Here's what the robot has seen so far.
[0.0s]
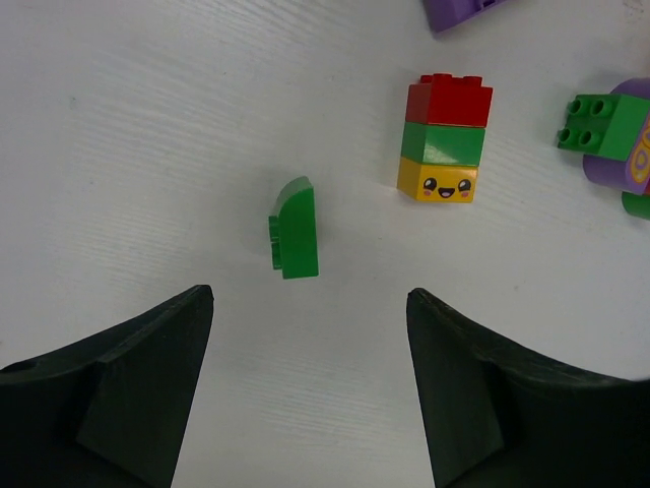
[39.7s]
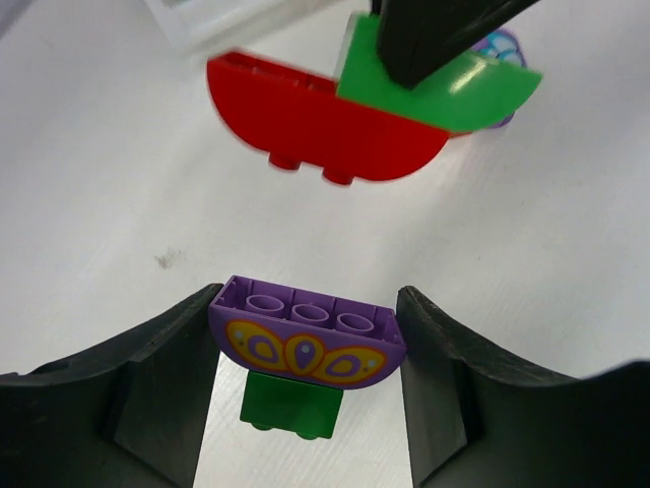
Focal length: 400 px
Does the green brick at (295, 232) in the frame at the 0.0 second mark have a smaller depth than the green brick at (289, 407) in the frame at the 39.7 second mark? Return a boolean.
False
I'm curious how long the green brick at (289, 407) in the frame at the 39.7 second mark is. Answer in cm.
3.1 centimetres
